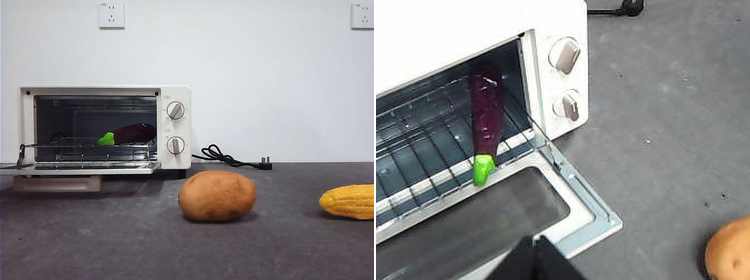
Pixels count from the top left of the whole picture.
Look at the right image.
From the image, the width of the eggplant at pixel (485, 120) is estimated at 3.2 centimetres.
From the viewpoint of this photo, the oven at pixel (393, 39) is 49.4 centimetres away.
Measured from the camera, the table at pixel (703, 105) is 67.8 centimetres away.
